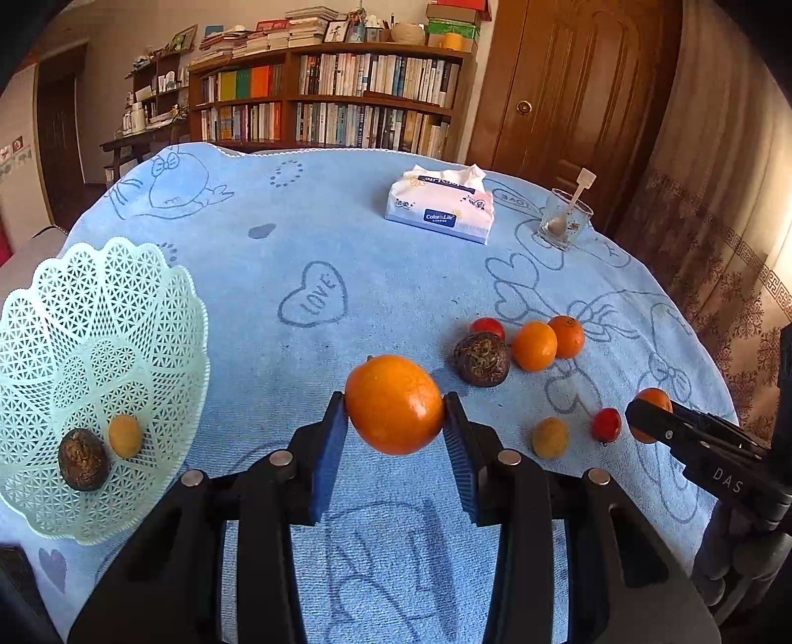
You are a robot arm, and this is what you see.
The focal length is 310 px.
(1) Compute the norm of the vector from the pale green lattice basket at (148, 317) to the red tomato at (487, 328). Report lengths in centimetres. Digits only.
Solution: 26.1
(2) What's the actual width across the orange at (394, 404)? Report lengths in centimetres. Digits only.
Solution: 3.5
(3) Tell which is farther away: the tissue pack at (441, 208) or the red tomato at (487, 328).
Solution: tissue pack
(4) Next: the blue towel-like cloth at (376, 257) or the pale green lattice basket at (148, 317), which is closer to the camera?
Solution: pale green lattice basket
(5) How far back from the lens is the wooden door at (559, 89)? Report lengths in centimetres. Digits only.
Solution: 87.7
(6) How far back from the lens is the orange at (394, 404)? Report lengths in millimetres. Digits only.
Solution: 105
